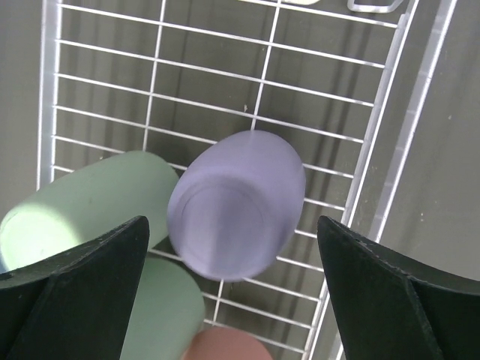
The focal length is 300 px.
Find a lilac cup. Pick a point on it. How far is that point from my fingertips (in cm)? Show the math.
Where the fingertips would meet: pixel (232, 222), depth ≈ 14.9 cm
Lilac cup: pixel (236, 202), depth ≈ 12.2 cm
Ahead = object depth - fingertip depth = 12.2 - 14.9 = -2.7 cm
Right of the fingertips ≈ 0.2 cm
Down from the fingertips ≈ -1.2 cm
Straight-line distance = √(ahead² + right² + down²) = √((-2.7)² + 0.2² + (-1.2)²) = 3.0 cm
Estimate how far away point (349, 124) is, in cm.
25.0
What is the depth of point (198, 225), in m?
0.127
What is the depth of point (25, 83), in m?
0.296
